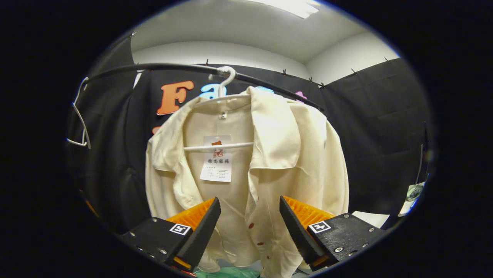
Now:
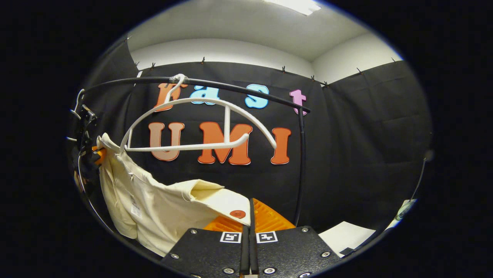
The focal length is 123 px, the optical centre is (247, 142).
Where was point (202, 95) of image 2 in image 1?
[209, 97]
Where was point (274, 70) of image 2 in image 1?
[276, 73]
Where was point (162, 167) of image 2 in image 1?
hidden
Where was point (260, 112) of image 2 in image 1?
hidden
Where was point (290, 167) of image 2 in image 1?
hidden
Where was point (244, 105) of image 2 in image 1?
hidden
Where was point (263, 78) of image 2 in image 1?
[266, 81]
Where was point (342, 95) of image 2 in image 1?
[339, 95]
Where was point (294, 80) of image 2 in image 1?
[294, 82]
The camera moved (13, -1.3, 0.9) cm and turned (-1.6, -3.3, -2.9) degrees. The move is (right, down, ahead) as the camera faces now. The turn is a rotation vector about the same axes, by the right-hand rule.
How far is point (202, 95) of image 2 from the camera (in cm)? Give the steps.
Match in image 1: (209, 97)
Lens distortion: too large to triangulate
Estimated depth: about 85.8 cm
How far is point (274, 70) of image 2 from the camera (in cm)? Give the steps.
Match in image 1: (276, 73)
Lens distortion: too large to triangulate
Estimated depth: about 104.6 cm
